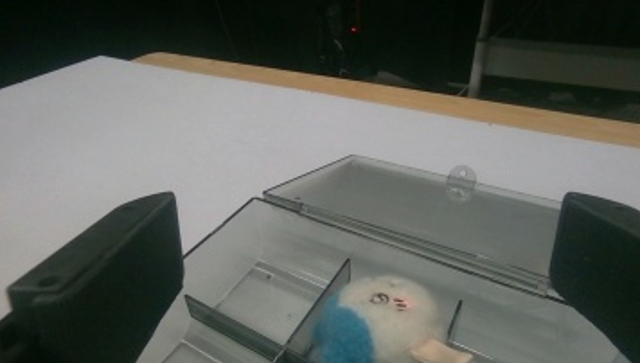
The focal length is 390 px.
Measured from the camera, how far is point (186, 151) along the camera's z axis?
1.172 feet

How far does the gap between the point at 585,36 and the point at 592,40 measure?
0.111 ft

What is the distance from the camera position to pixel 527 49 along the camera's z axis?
1541 millimetres

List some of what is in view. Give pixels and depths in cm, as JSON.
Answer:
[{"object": "box wall", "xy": [227, 227], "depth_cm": 20.4}, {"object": "toy", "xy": [382, 331], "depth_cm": 14.5}]

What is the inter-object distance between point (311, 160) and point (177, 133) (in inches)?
5.84

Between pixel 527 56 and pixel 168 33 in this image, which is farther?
pixel 527 56

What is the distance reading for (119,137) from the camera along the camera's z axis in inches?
15.33

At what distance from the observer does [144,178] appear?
32.5 cm

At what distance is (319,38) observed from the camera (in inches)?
76.69

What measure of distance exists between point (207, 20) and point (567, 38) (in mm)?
1539

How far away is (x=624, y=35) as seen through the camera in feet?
5.302

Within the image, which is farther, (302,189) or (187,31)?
(187,31)

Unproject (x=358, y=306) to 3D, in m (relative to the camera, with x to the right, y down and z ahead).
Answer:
(0.016, 0.050, 0.157)

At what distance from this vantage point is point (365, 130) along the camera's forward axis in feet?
1.223

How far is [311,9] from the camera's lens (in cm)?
188.6

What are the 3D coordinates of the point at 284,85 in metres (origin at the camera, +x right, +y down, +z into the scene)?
(-0.047, -0.128, 0.520)

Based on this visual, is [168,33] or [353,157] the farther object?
[168,33]

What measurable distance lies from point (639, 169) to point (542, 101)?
1.815 meters
